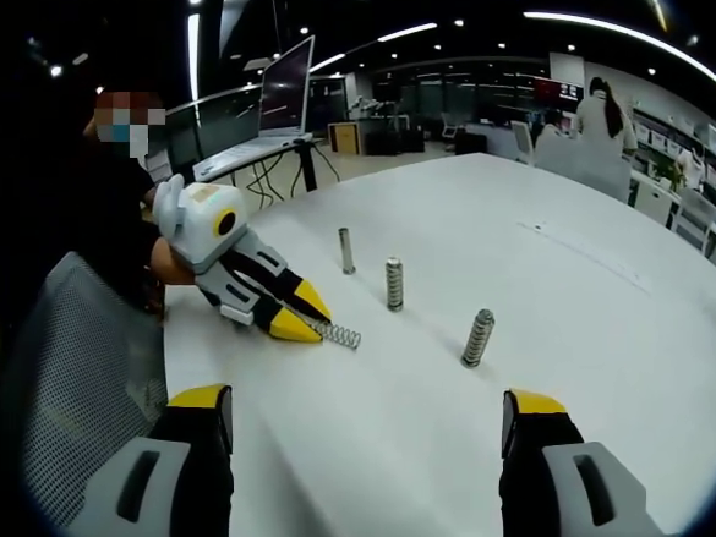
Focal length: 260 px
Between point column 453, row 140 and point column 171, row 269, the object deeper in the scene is point column 453, row 140.
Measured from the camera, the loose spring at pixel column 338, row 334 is 24.4 centimetres away.
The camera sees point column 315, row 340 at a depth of 23.6 centimetres.
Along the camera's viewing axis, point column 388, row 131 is 449.1 centimetres out.
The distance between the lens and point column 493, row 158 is 90.5 centimetres.
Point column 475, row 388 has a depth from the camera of 17.8 centimetres.
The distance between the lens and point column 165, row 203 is 16.1 centimetres.
